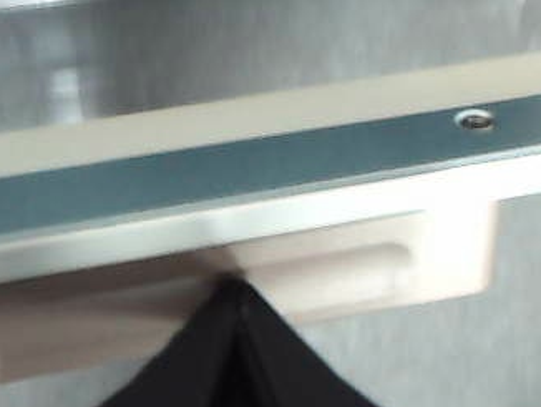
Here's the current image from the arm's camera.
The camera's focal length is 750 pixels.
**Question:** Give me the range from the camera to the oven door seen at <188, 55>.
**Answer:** 23.1 cm

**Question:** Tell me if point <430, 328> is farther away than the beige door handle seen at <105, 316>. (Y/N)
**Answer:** Y

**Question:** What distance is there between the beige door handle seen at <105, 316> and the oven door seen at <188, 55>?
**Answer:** 11.5 cm

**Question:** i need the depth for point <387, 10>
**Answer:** 23.6 cm

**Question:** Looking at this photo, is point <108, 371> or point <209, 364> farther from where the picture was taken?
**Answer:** point <108, 371>

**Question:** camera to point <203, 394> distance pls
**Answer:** 9.3 cm

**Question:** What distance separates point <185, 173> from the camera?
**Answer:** 13.0 cm

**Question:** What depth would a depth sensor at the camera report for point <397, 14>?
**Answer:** 23.4 cm

